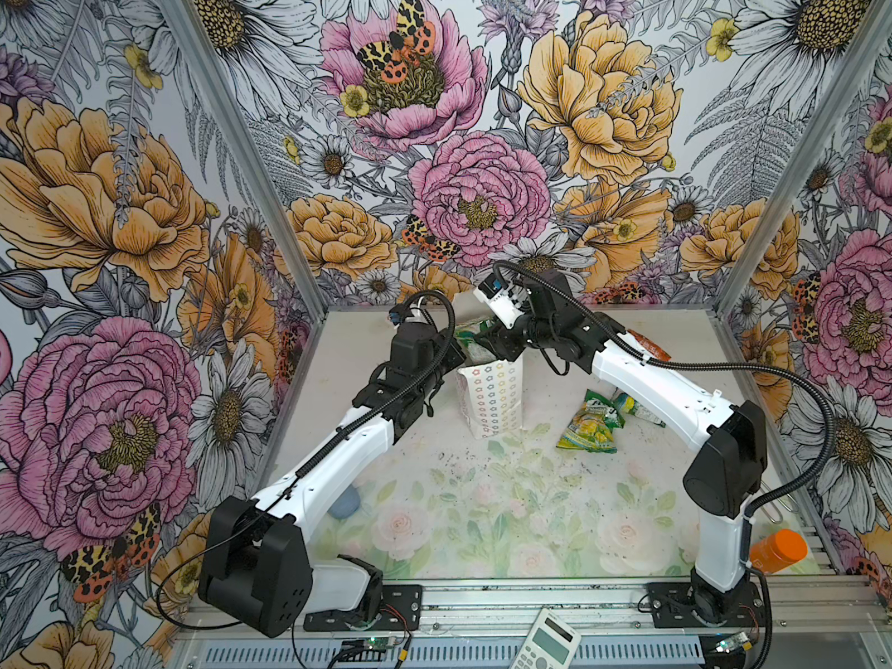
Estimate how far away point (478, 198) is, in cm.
101.3
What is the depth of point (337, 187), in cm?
98.8
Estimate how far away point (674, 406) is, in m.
0.521
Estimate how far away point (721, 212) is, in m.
1.047
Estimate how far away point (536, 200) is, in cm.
102.1
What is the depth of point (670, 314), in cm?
125.5
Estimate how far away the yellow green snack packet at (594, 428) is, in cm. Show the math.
Opposite edges: (573, 416), (614, 441)
Physical span ≈ 10.7 cm
Span in pixels = √((614 − 573)² + (441 − 416)²) = 48 px
Focal length ≈ 420 px
Distance from the camera = focal length × physical span ÷ span in pixels = 420 × 10.7 ÷ 48 = 93.6 cm
